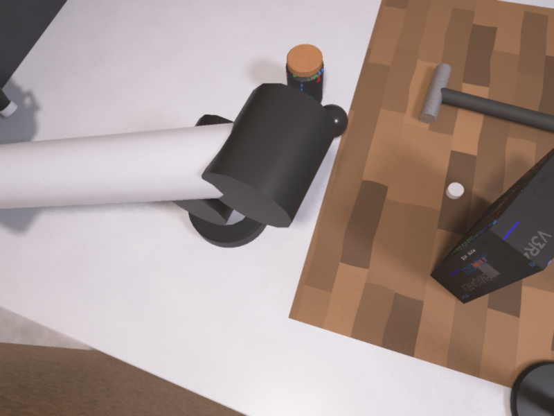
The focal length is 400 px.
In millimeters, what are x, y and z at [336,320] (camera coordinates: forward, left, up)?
(570, -85, -162)

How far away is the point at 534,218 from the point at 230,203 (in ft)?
0.989

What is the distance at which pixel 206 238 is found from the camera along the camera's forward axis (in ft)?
1.967

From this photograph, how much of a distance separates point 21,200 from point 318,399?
44.1 centimetres

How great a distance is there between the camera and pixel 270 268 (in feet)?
1.988

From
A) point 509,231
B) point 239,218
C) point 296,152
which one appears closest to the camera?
point 296,152

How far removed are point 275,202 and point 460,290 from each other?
0.339m

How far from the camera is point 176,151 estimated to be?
0.381 m

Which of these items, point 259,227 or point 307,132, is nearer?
point 307,132

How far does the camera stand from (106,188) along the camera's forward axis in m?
0.407

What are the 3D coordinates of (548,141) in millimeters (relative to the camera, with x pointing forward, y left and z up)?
(648, -443, 108)

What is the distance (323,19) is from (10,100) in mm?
609

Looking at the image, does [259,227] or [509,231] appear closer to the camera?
[509,231]

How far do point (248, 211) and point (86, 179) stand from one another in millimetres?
169

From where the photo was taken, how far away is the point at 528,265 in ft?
1.253

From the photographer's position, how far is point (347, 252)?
60.6 cm

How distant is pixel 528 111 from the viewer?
0.643m

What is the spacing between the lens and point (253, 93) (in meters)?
0.396

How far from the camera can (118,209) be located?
0.664m

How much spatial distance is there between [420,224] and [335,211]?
0.131m

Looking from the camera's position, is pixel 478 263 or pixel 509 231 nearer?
pixel 509 231

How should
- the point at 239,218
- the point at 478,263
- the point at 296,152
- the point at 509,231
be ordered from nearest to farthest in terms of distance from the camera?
the point at 296,152, the point at 509,231, the point at 478,263, the point at 239,218

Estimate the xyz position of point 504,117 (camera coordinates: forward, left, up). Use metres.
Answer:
(0.656, -0.376, 0.150)
